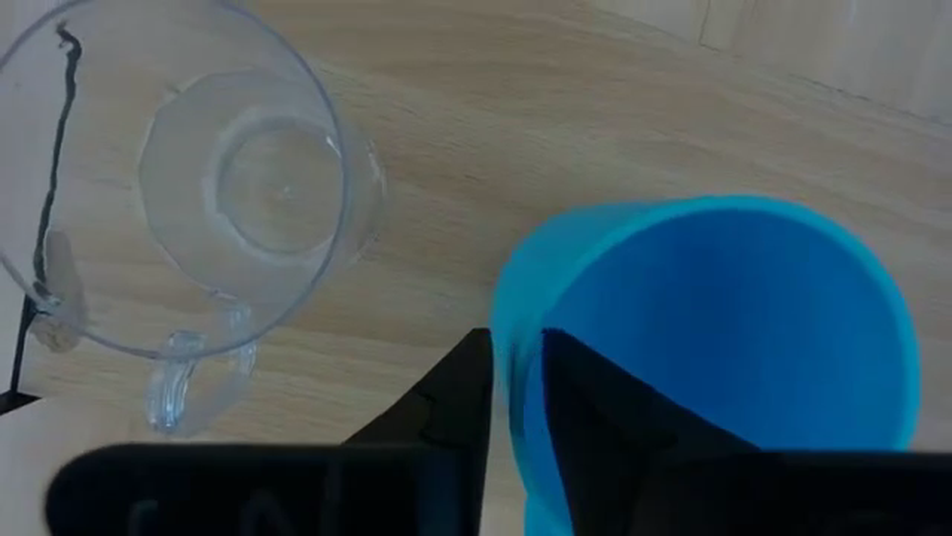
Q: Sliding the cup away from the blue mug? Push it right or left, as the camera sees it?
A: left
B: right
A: A
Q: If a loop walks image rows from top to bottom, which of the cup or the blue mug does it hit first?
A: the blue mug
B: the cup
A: B
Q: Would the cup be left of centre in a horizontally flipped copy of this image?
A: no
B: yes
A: A
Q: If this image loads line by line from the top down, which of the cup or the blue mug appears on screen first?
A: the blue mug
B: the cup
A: B
